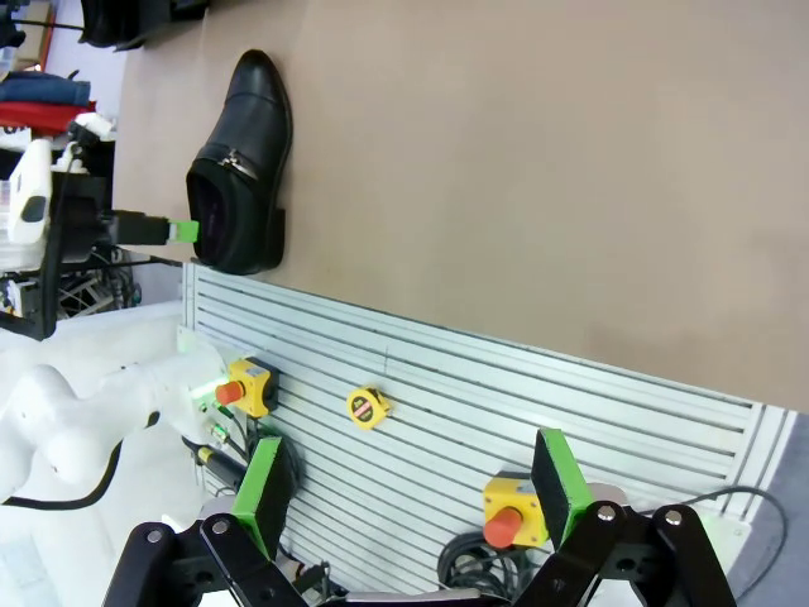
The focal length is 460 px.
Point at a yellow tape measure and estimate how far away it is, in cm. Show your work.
Position in the image: (369, 407)
Opposite edges: (352, 392), (379, 420)
Span in pixels = √((379 - 352)² + (420 - 392)²) = 39 px
Actual span ≈ 5.8 cm
Distance from the camera = focal length · actual span / span in pixels = 460 · 5.8 / 39 = 68.4 cm
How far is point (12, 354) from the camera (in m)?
1.27
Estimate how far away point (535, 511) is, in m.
0.49
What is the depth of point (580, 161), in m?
0.34
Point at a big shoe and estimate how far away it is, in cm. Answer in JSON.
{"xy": [234, 176], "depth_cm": 44.8}
